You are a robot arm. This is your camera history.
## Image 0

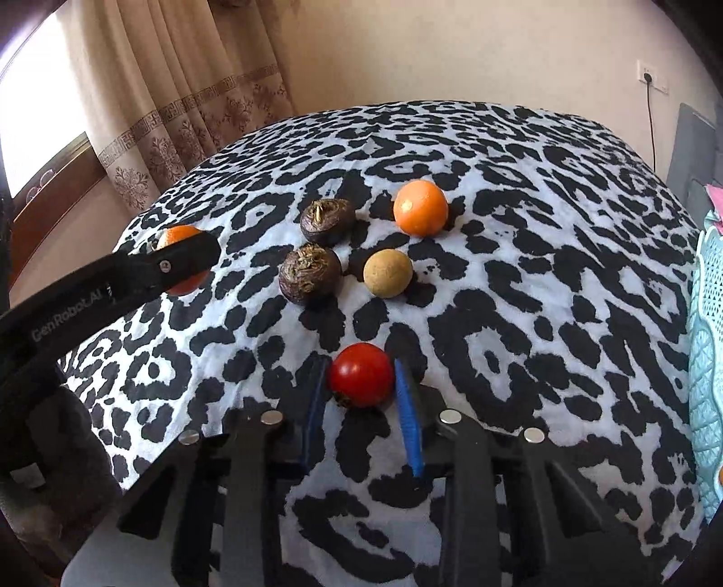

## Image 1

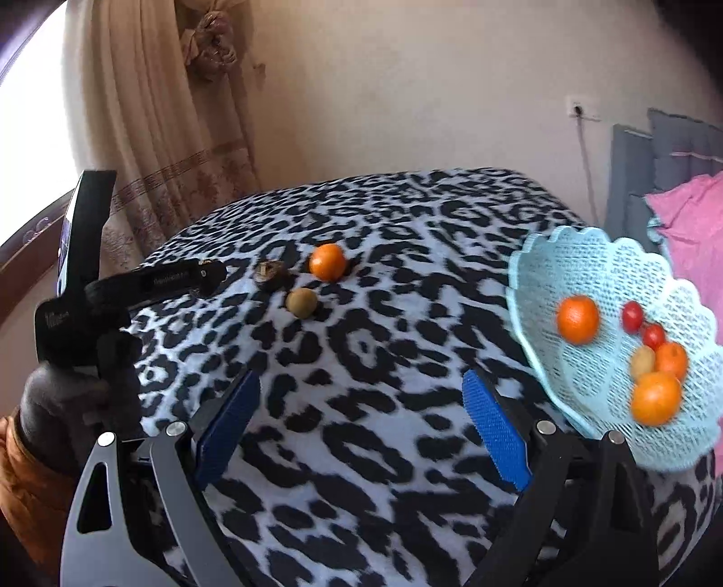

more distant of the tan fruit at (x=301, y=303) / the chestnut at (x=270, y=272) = chestnut
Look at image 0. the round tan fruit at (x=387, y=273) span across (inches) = 1.1
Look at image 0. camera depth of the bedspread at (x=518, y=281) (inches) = 5.6
